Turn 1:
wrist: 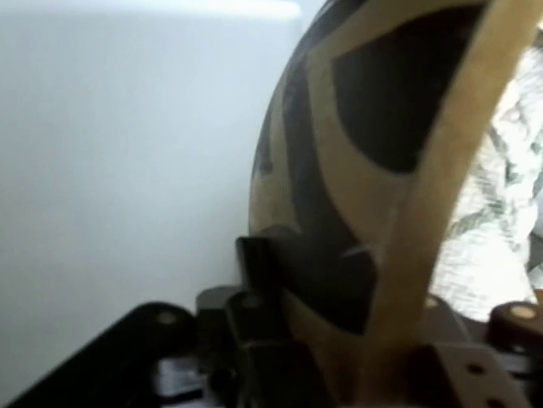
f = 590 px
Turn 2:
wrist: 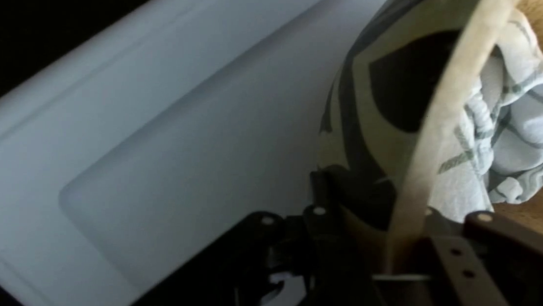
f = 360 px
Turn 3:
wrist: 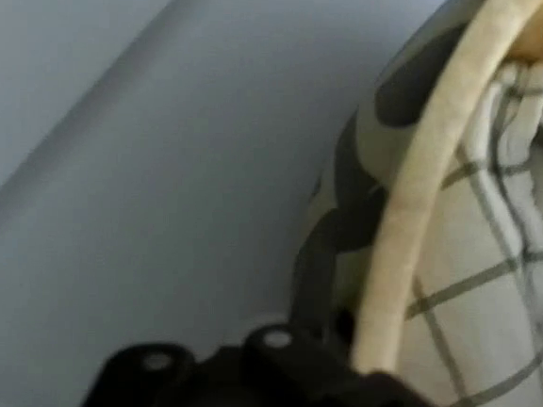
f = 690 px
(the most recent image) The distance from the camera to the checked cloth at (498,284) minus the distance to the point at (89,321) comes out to -7 centimetres.
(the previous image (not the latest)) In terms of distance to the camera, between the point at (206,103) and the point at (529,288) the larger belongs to the point at (206,103).
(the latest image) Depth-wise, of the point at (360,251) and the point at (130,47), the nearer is the point at (360,251).
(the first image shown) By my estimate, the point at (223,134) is 44 centimetres from the camera.
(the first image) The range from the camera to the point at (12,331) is 37 centimetres.
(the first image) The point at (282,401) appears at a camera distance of 9 centimetres.
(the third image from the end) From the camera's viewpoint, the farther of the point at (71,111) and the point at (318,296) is the point at (71,111).
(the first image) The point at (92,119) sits 38 centimetres from the camera.
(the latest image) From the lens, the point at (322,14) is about 32 centimetres away.
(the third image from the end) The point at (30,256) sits 37 centimetres from the camera.
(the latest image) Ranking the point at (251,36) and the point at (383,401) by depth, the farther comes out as the point at (251,36).
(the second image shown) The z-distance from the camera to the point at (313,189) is 15 centimetres.
